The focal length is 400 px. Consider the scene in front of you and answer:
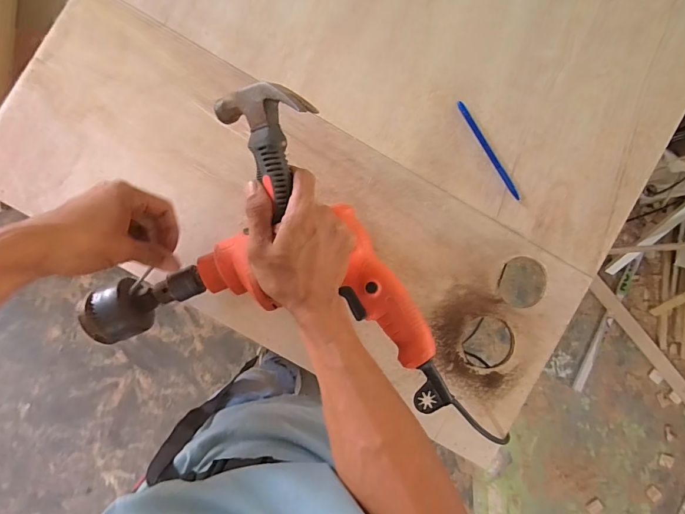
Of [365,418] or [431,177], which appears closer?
[365,418]

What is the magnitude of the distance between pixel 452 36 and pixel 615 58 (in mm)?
209

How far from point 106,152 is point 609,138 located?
1.989 ft

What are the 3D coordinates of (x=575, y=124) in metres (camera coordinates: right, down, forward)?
(0.292, -0.166, 0.478)

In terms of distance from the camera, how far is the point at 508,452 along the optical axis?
49.56 inches

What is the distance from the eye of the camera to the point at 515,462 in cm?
125.4

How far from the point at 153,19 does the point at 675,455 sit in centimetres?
178.2

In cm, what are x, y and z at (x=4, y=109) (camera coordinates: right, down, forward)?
(-37.6, -16.5, 49.4)

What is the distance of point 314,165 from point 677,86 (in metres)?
0.461

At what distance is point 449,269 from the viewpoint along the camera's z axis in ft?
1.567

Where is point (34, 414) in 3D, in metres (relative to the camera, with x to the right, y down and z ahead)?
(-0.920, 0.476, 1.317)

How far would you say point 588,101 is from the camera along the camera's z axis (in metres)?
0.479

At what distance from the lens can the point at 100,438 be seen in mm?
1310

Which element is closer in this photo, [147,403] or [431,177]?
[431,177]

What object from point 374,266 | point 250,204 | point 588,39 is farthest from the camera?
point 588,39

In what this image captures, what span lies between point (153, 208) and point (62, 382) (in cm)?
119.1

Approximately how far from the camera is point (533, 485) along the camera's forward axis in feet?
4.084

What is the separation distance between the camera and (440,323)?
478 mm

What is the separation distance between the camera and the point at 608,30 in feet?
1.563

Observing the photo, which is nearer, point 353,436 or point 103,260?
point 353,436

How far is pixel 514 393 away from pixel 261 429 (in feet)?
0.970

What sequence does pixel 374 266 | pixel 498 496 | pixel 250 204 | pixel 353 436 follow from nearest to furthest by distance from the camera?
1. pixel 353 436
2. pixel 250 204
3. pixel 374 266
4. pixel 498 496

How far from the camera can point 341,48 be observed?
1.598 ft
